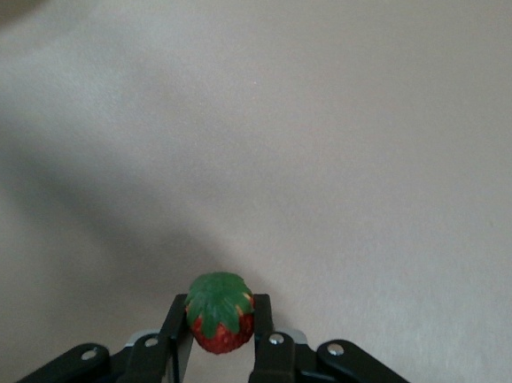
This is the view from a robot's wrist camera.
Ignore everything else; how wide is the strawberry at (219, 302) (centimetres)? roughly 2.6 centimetres
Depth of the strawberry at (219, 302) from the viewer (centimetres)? The strawberry at (219, 302) sits about 13.5 centimetres away.
